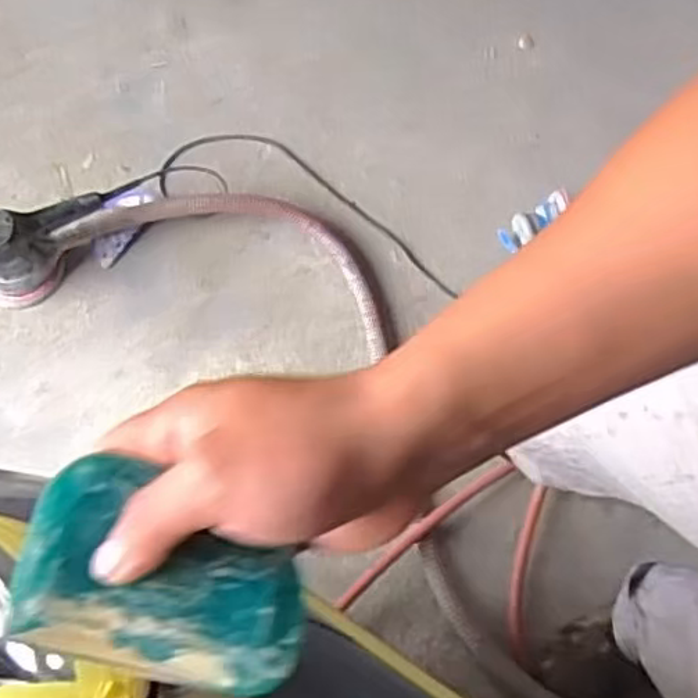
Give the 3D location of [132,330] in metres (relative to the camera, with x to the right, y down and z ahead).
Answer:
(-0.349, -0.038, 1.292)

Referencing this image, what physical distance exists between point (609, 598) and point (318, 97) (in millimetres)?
919

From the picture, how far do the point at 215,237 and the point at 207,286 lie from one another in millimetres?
85

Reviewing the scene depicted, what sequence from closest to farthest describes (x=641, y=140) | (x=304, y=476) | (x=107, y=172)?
(x=304, y=476) < (x=641, y=140) < (x=107, y=172)

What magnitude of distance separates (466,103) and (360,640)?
1.139 metres

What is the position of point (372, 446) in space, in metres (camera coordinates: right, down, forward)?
(0.007, 0.029, 0.277)

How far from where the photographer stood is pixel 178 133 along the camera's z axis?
1.375 m

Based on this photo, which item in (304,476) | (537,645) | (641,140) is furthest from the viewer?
(537,645)

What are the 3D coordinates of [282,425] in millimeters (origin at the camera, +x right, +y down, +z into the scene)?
(-23, 23, 275)

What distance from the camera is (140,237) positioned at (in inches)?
51.83

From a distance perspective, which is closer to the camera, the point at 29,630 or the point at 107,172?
the point at 29,630

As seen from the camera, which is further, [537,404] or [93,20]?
[93,20]

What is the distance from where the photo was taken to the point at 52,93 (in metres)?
1.363

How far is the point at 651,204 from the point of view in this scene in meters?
0.282

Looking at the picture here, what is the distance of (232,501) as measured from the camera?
27.2 cm

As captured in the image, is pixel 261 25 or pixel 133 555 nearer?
pixel 133 555

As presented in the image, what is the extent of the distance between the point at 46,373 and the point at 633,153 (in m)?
1.128

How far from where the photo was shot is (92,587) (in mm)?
302

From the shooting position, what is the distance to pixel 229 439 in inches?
10.80

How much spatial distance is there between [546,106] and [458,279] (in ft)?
1.285

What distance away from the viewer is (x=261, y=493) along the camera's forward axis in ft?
0.884

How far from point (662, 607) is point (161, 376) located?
755 millimetres

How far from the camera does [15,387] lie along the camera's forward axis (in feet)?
4.094
